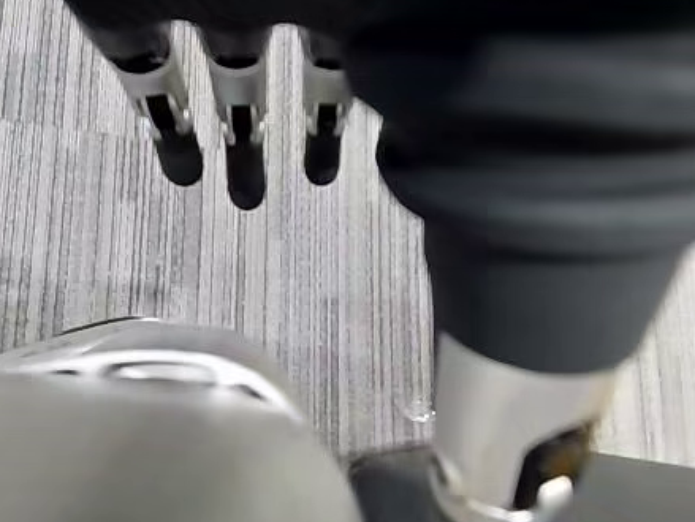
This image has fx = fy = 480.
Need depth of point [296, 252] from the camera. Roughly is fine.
0.58 m
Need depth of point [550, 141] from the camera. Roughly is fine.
0.05 m
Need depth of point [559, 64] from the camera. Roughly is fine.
0.05 m
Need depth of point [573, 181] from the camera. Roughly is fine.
0.06 m
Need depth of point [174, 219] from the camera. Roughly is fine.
0.53 m
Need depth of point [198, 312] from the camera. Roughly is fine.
0.52 m
